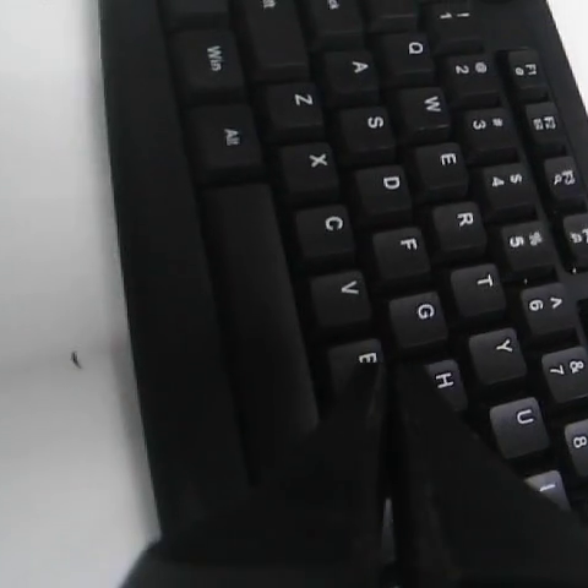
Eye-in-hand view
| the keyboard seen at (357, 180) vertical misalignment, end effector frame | Up 38 mm |
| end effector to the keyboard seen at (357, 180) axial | 65 mm |
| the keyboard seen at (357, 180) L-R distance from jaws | Left 8 mm |
